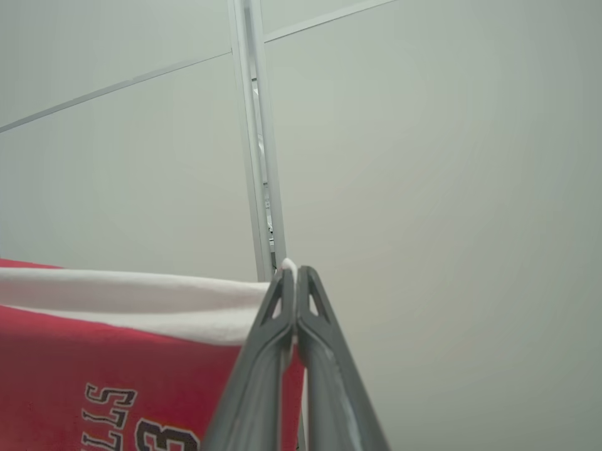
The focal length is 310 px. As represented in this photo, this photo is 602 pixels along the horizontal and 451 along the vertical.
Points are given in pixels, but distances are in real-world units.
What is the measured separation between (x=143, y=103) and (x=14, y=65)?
62.8 centimetres

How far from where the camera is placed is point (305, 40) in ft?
2.429

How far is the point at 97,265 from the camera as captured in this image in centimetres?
89.0

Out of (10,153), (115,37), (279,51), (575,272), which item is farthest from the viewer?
(10,153)

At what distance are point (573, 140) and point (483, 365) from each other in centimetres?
45.2

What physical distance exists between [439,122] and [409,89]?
0.310 feet

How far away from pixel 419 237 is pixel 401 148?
191 mm

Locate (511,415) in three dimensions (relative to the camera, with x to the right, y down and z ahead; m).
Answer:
(0.411, 0.371, 0.572)

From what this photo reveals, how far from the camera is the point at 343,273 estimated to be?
68.9 cm

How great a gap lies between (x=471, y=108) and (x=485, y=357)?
0.492 metres

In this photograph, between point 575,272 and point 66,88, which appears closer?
point 575,272

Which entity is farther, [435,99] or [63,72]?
[63,72]

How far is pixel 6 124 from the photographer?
105.2 centimetres

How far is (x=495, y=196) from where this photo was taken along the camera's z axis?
23.83 inches

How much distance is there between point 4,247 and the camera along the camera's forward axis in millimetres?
1032

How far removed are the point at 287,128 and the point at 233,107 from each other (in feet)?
0.492

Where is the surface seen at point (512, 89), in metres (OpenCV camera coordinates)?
(0.399, -0.258, 0.606)

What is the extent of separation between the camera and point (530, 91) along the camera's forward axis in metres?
0.596

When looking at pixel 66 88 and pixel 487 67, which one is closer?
pixel 487 67

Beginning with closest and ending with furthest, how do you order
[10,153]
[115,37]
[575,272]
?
[575,272], [115,37], [10,153]

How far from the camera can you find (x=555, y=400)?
0.551m

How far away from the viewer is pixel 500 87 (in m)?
0.613

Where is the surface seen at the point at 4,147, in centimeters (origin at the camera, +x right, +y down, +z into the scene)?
(-104.0, -27.6, 105.0)
